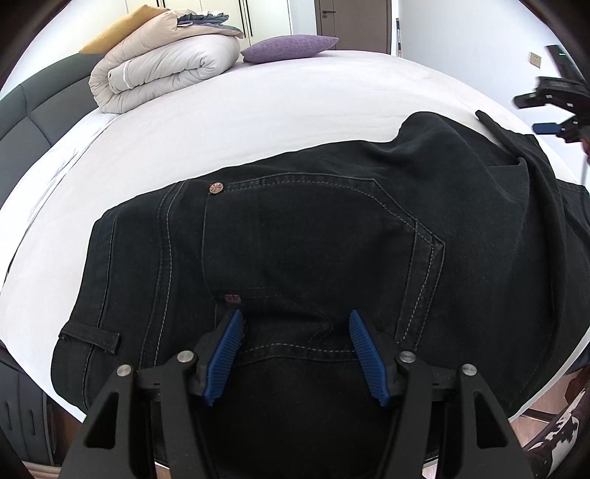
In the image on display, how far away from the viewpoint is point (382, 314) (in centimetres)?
12.3

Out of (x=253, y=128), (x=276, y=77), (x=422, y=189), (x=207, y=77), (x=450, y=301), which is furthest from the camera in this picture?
(x=207, y=77)

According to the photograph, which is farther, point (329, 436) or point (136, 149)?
point (136, 149)

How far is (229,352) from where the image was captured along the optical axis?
97mm

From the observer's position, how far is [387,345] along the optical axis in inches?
3.54

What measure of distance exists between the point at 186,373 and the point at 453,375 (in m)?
0.104

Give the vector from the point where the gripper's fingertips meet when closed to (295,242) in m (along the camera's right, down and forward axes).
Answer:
(0.000, -0.042, 0.009)

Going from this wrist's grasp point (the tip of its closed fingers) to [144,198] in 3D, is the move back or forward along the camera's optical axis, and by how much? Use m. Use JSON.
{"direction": "forward", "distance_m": 0.031}

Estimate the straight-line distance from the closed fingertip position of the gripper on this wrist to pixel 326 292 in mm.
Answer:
22

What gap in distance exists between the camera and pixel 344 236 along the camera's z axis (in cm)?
13.8

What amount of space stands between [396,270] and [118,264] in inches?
7.91

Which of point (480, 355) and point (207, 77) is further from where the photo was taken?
point (207, 77)

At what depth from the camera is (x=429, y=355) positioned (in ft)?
0.343

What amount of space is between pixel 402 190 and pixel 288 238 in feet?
0.310

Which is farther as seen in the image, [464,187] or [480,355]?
[464,187]

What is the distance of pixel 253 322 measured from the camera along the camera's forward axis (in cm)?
12.9

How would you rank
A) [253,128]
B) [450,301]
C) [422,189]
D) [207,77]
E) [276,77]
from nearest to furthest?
[450,301] → [422,189] → [253,128] → [276,77] → [207,77]

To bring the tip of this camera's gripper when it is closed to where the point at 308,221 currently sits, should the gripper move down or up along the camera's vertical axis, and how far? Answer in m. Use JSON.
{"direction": "up", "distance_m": 0.055}

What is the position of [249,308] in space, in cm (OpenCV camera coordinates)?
(-2.7, 3.1, 13.0)

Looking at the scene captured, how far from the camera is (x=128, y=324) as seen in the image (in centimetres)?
11.9

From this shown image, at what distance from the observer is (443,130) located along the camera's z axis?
0.531ft

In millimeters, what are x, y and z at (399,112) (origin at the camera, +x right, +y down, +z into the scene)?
(160, -219, 278)

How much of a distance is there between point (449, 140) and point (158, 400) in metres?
0.266

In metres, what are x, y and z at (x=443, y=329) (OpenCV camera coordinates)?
(0.087, 0.044, 0.109)

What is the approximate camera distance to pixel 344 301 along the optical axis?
5.10 inches

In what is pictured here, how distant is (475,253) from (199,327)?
7.07 inches

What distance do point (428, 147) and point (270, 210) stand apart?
0.149 m
